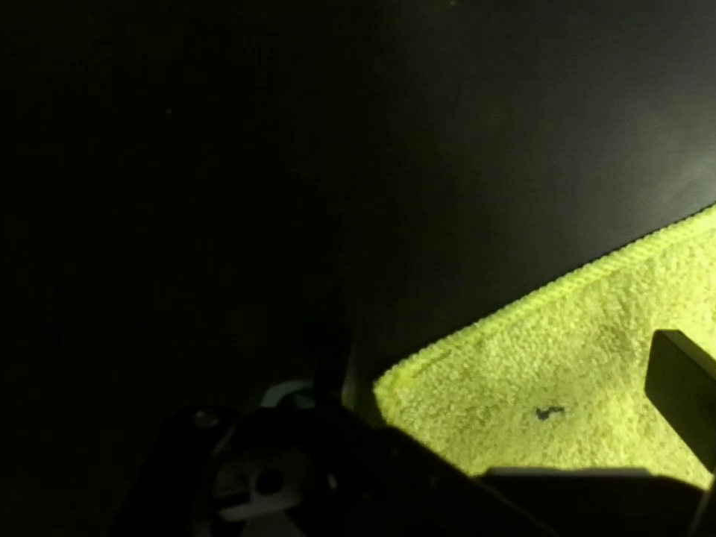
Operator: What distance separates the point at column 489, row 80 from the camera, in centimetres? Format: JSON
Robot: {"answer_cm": 15.5}
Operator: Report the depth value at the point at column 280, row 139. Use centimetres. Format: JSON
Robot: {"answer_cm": 15.8}
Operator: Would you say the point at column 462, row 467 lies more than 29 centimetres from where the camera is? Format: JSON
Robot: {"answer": false}
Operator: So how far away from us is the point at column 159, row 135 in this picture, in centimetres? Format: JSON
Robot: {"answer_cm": 15.8}
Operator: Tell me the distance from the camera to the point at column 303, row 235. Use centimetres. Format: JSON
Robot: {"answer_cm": 16.1}
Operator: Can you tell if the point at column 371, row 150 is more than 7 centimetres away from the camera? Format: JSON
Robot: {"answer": true}
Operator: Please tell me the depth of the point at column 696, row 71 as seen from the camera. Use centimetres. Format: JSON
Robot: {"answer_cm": 15.4}
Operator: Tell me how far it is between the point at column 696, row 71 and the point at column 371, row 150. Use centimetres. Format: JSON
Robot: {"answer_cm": 9.8}
